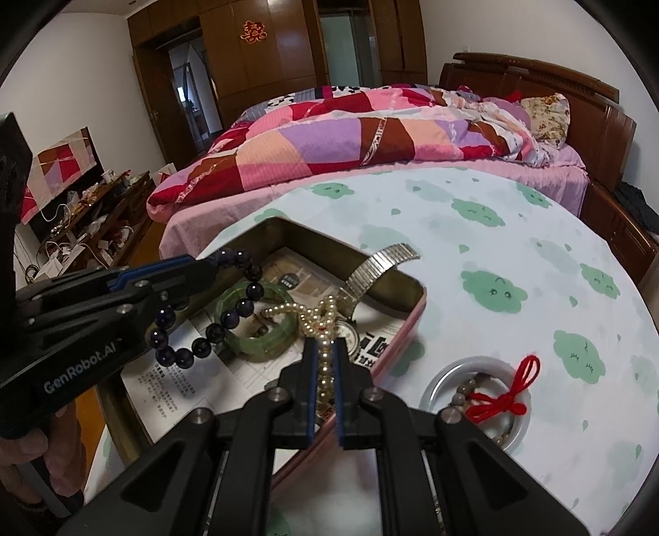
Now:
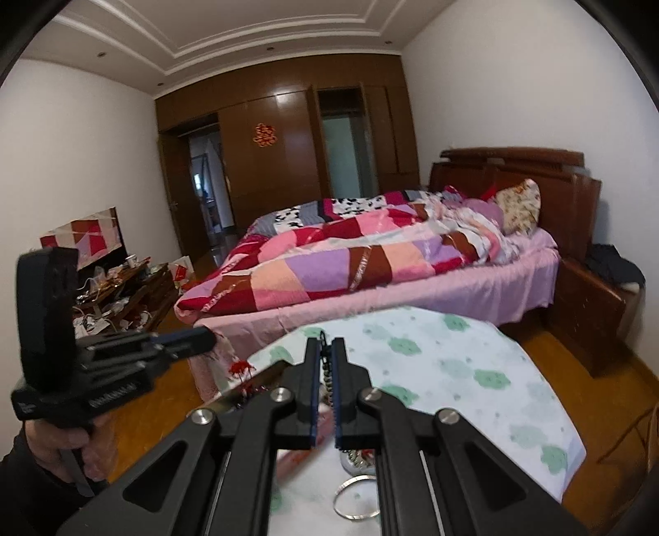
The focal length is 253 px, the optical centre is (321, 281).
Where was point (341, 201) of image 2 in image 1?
[342, 89]
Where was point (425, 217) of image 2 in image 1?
[444, 104]
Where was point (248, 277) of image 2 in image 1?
[233, 155]
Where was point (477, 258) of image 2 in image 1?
[507, 152]
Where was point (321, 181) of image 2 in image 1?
[318, 74]
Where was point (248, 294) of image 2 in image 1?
[232, 172]
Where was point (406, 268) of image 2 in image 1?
[430, 145]
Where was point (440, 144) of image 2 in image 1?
[453, 49]
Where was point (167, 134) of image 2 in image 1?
[143, 48]
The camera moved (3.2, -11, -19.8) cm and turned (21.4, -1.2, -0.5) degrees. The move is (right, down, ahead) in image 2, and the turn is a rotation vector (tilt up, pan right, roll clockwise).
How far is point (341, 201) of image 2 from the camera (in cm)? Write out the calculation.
Same point in image 1: (342, 89)
Lens distortion: too large to triangulate
Depth ~ 220.8 cm
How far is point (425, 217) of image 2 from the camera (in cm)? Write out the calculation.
Same point in image 1: (444, 104)
Lens distortion: too large to triangulate
Depth ~ 139.8 cm
